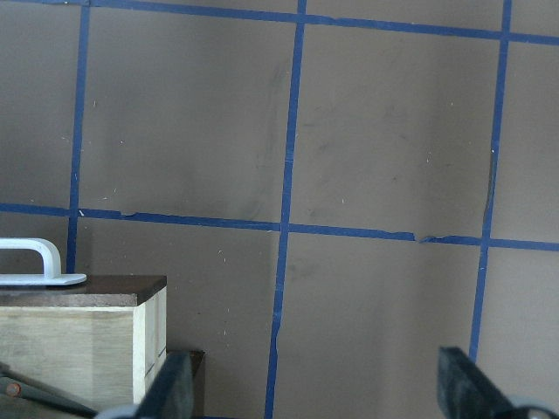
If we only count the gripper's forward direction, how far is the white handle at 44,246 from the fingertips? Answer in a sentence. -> Counting only the direction the gripper points, the white handle at 44,246 is ahead of the jaw tips by 190 mm.
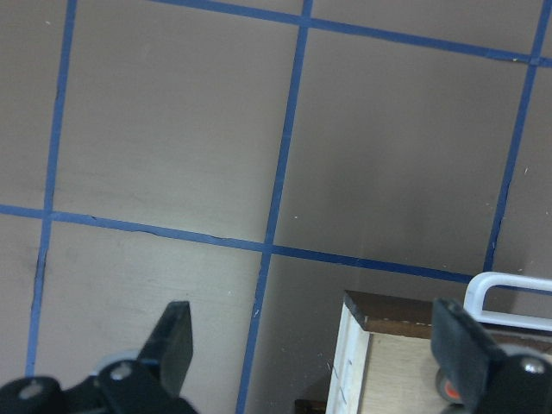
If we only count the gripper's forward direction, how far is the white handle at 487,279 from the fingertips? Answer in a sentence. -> Counting only the direction the gripper points, the white handle at 487,279 is ahead of the jaw tips by 121 mm.
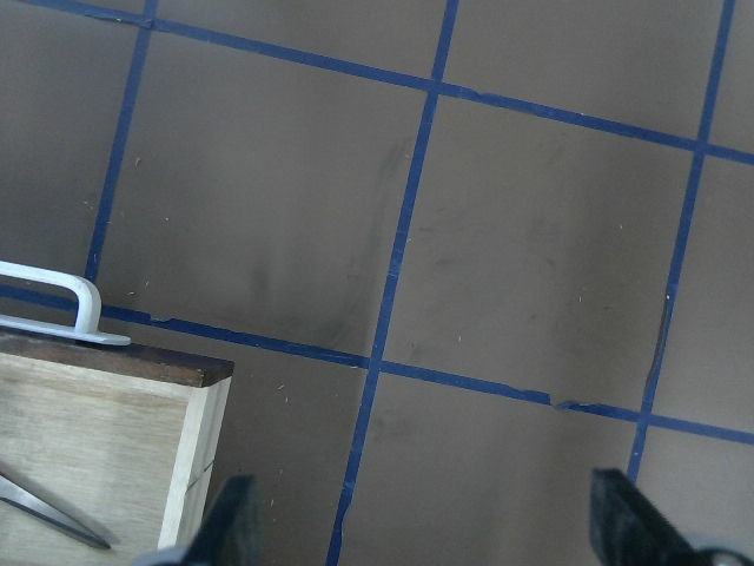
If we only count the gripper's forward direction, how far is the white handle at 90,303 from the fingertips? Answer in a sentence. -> Counting only the direction the gripper points, the white handle at 90,303 is ahead of the jaw tips by 145 mm.
